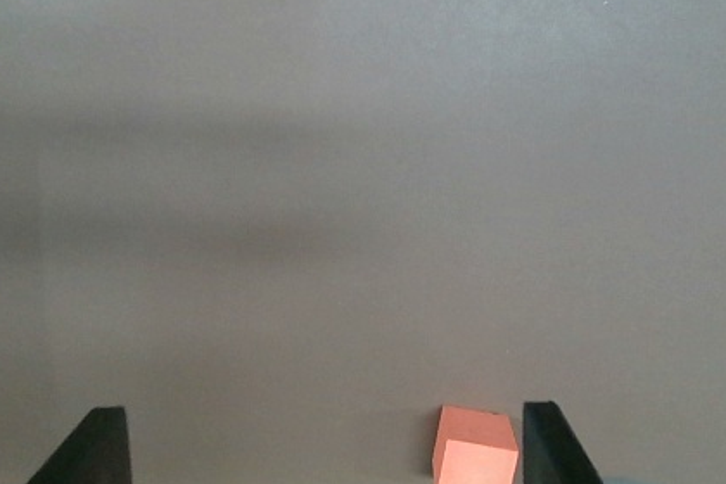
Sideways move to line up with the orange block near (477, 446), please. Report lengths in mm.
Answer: 103 mm right.
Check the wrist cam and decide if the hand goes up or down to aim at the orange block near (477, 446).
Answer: Down.
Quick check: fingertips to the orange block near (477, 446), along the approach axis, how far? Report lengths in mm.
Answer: About 374 mm.
